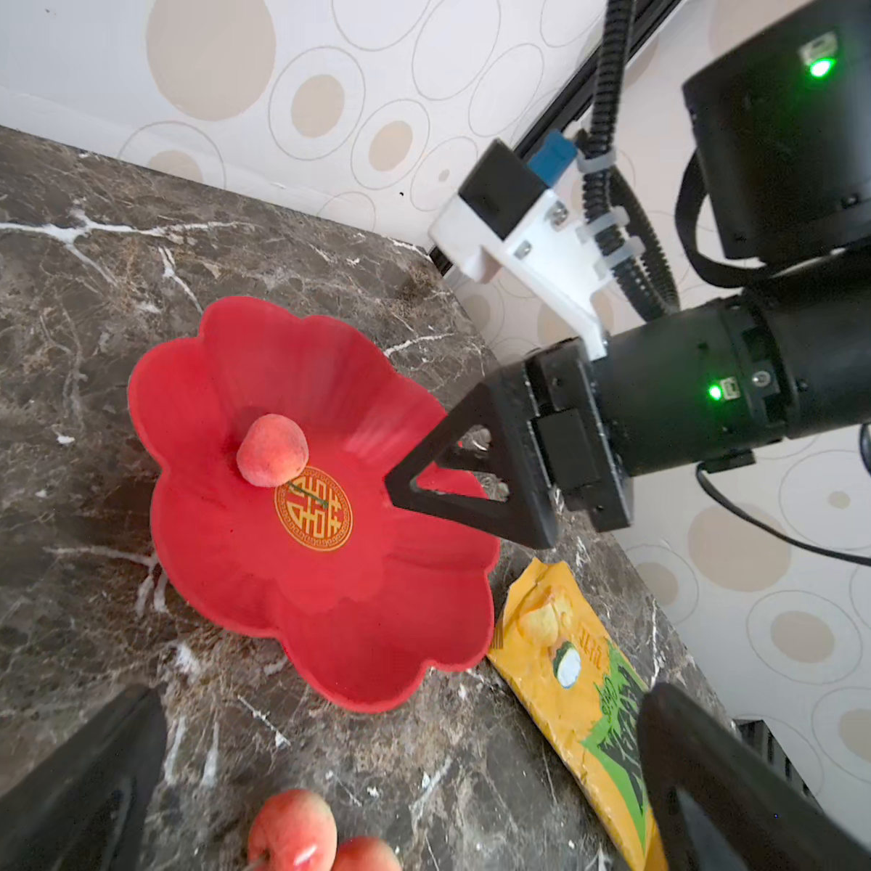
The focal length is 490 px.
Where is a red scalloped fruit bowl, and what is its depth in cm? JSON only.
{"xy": [305, 564], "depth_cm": 30.1}
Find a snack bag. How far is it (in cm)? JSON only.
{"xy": [557, 657], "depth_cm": 37.4}
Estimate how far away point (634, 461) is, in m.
0.194
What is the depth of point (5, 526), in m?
0.215
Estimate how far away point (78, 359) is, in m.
0.280
